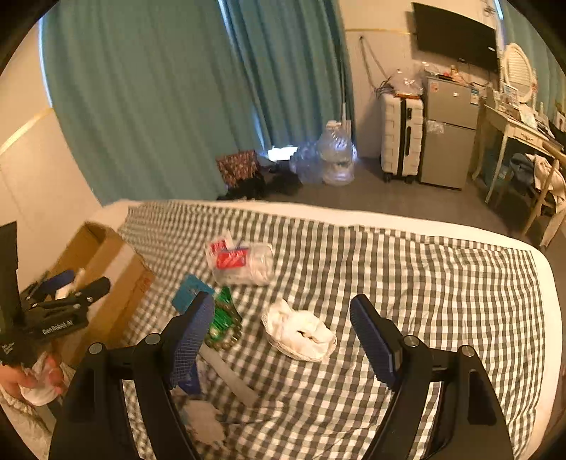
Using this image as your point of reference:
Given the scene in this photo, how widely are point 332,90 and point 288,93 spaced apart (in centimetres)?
39.7

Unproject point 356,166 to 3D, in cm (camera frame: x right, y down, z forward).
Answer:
(60.4, -58.7, 167.1)

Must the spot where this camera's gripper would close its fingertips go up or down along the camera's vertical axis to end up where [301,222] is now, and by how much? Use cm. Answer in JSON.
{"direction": "up", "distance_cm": 6.2}

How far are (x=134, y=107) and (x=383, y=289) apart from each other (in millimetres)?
1264

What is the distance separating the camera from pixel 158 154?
1002 millimetres

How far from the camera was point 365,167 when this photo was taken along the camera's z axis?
1.64 metres

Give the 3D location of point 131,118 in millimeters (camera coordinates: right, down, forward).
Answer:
(-765, -599, 781)

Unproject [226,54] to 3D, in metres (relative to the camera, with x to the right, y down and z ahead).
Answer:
(-0.469, -1.510, 1.288)

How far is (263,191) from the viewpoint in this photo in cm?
155.2

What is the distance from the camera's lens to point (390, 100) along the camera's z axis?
3.380 feet

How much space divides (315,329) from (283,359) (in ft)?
0.20

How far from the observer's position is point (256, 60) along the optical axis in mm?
1438

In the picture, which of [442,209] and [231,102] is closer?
[442,209]

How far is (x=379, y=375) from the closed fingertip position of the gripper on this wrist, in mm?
74

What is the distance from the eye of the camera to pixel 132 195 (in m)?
0.92

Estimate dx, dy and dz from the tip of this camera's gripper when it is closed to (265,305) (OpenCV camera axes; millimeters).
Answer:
(-28, 67, 187)

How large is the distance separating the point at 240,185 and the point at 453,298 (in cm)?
149.7

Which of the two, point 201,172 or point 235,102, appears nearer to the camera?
point 201,172

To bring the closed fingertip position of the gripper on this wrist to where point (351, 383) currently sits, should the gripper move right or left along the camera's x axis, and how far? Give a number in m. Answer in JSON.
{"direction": "right", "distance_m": 0.082}

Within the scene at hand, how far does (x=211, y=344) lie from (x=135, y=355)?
25.8cm

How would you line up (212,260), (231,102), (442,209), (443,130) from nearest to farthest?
(212,260), (443,130), (442,209), (231,102)

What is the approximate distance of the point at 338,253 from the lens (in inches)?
13.16

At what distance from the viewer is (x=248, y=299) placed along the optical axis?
1.084 ft

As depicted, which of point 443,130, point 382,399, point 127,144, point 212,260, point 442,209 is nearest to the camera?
point 382,399

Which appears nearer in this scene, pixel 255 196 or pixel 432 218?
pixel 432 218

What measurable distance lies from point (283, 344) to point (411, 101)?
1.44 metres

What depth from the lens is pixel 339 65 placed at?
1.31 metres
